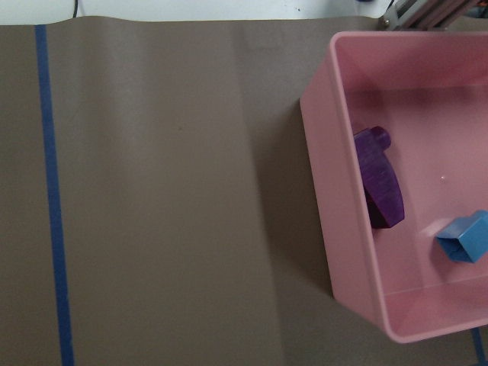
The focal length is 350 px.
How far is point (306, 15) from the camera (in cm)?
52.6
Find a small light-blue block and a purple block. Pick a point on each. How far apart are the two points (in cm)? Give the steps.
Small light-blue block: at (463, 239), depth ~ 35.8 cm
Purple block: at (382, 188), depth ~ 34.7 cm
Offset in the image plane ~ 10.1 cm
Depth offset = 35.8 - 34.7 = 1.1 cm
Total distance = sqrt(offset in the image plane**2 + depth offset**2) = sqrt(10.1**2 + 1.1**2) = 10.2 cm
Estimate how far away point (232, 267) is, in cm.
34.2
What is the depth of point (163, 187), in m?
0.34
